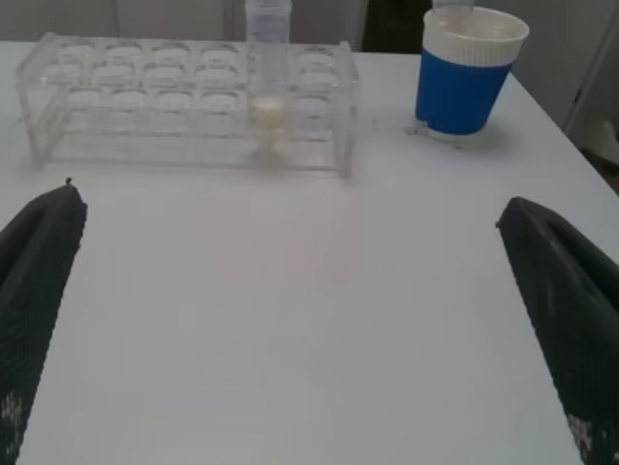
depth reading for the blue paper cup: 407 mm.
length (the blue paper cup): 101 mm.
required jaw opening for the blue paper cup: 61 mm.
